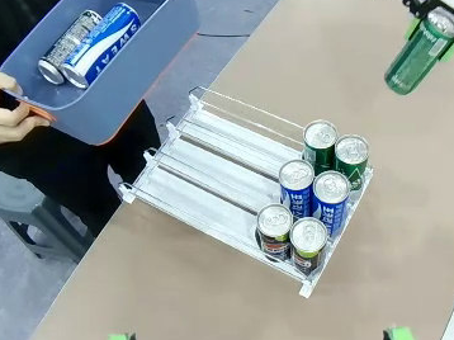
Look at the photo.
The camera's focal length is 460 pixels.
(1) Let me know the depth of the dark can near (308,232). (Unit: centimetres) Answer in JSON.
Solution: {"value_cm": 62.3}
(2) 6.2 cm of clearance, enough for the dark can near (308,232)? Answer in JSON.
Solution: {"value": true}
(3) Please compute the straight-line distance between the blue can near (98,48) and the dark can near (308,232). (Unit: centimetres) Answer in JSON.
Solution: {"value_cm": 39.4}
